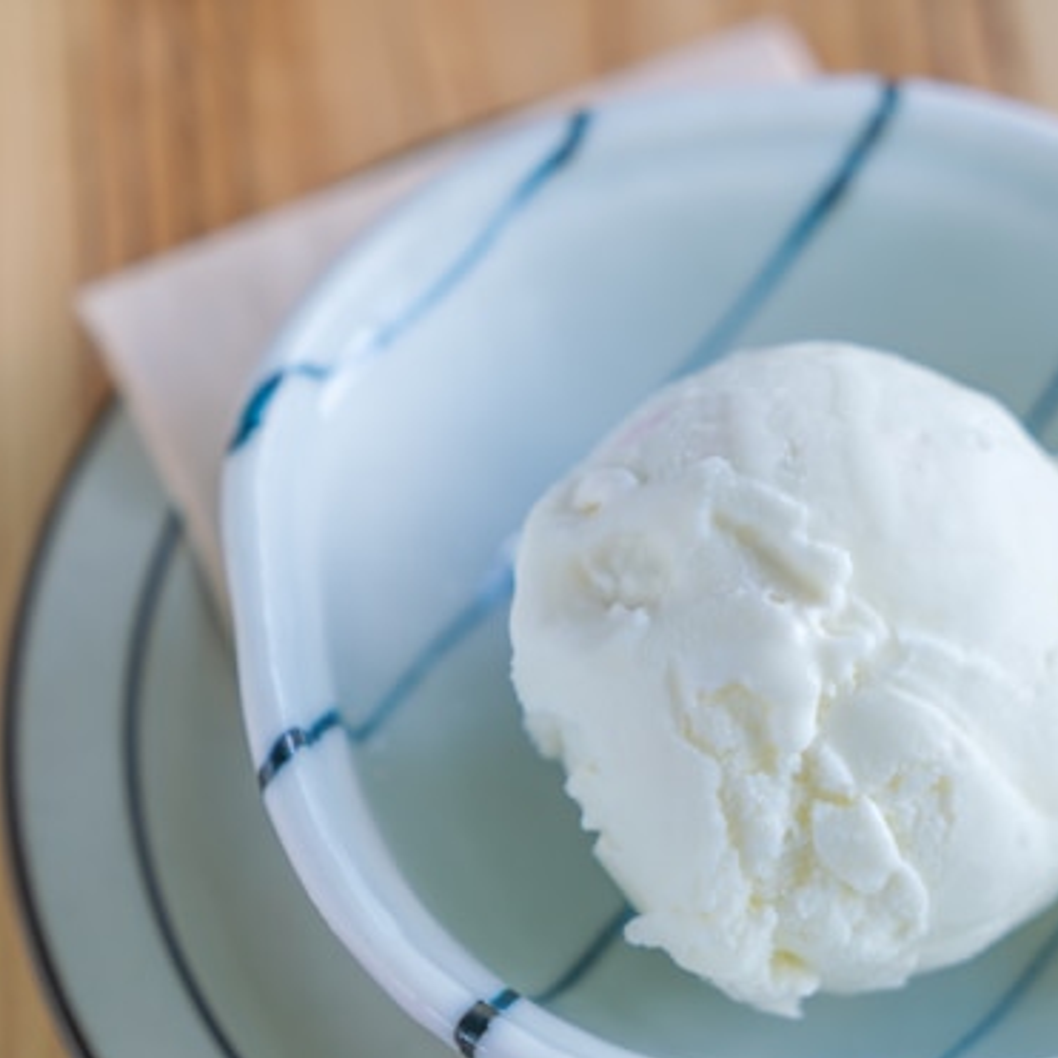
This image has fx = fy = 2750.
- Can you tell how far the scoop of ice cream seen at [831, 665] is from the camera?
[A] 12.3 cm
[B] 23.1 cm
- [B]
